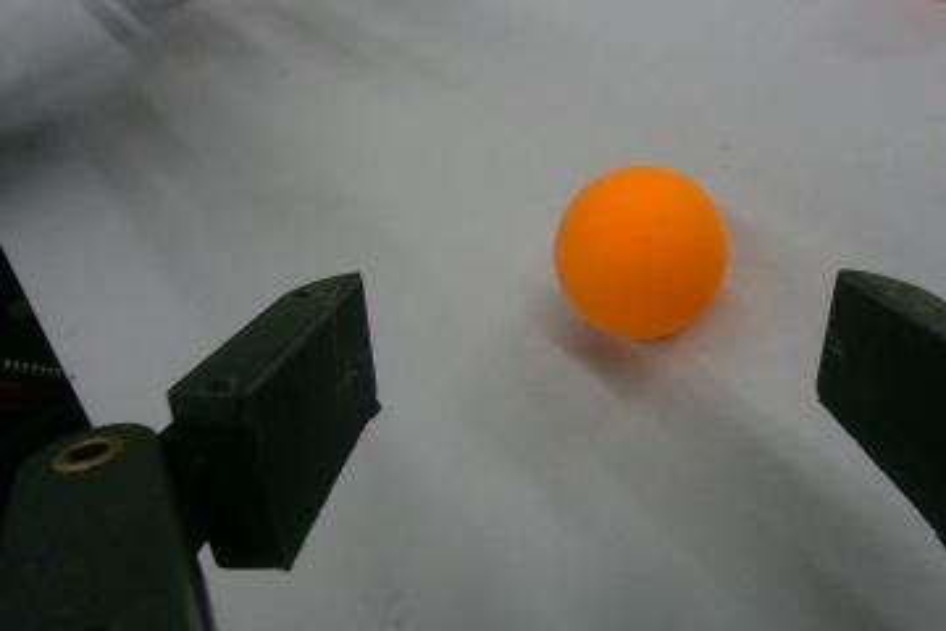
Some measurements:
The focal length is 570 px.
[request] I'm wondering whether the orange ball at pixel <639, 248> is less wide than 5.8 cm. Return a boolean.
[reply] true
